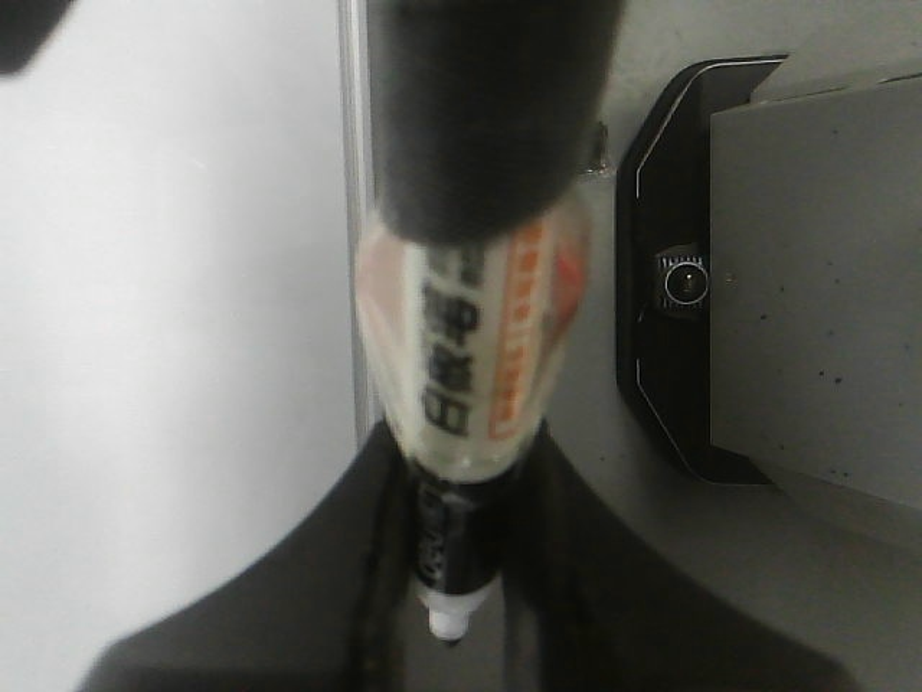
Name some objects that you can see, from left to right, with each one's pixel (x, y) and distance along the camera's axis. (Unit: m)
- black plastic part: [460, 529]; 0.099 m
- black plastic part: [484, 111]; 0.069 m
- black plastic part: [589, 606]; 0.072 m
- black plastic part: [663, 192]; 0.884 m
- gray metal box: [817, 199]; 0.605 m

